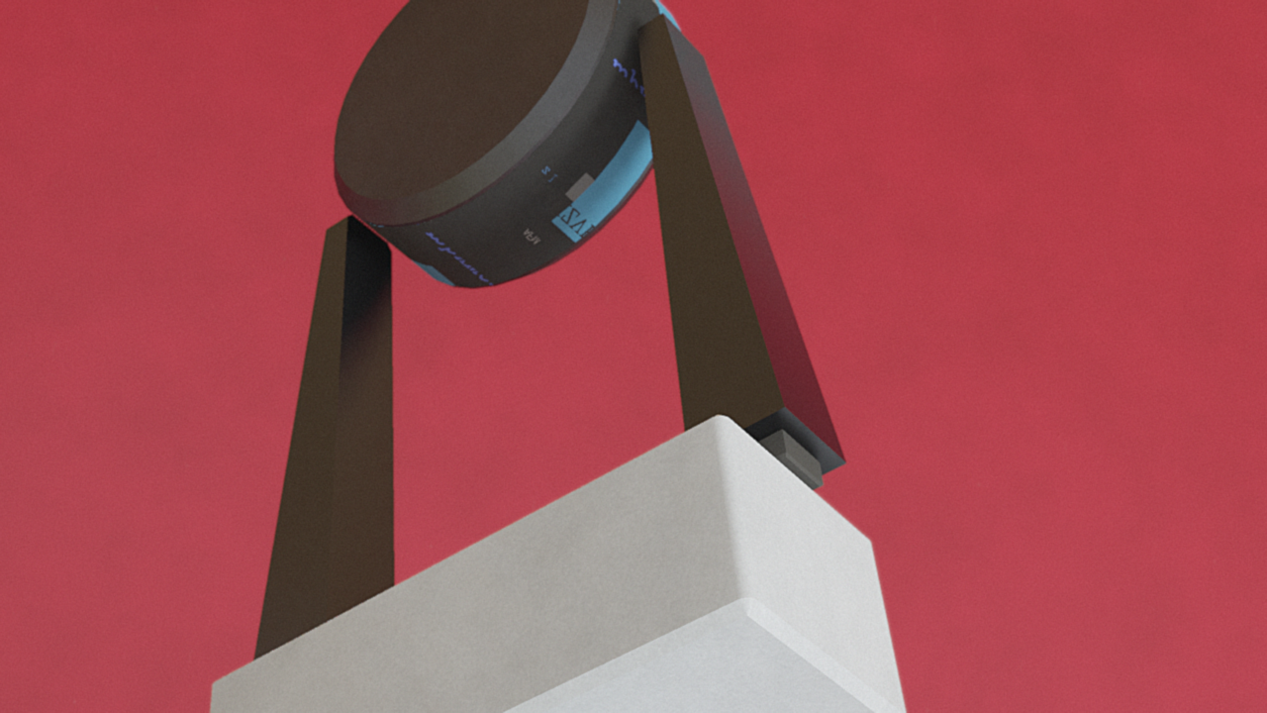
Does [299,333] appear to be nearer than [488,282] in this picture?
No

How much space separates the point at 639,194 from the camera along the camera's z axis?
1265 millimetres

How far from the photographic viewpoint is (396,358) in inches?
46.57

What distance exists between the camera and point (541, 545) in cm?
31.1

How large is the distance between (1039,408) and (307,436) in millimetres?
891

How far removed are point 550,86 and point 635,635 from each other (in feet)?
0.491

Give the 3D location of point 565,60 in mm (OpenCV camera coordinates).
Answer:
(-15, -63, 398)

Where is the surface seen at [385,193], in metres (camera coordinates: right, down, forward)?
(-0.055, -0.036, 0.415)

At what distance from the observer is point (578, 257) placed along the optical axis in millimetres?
1235

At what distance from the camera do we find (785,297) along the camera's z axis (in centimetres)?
35.5

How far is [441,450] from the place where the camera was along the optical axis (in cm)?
115.6

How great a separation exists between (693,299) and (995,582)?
2.810ft

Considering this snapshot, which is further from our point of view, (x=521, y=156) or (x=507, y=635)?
(x=521, y=156)

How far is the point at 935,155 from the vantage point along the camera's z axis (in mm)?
1311

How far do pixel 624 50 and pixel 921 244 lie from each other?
0.892 metres

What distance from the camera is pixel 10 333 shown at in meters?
1.158
